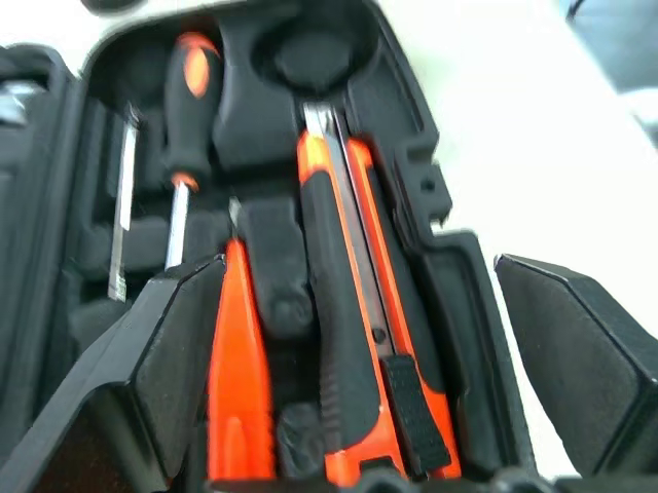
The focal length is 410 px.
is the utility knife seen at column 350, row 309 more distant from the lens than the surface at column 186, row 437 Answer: Yes.
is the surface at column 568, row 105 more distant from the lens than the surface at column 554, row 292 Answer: Yes.
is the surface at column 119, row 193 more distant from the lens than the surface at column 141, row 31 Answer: No.
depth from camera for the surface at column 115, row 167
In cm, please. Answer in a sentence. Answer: It's about 17.8 cm away.
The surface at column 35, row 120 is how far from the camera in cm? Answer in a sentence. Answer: It's 19.0 cm away.
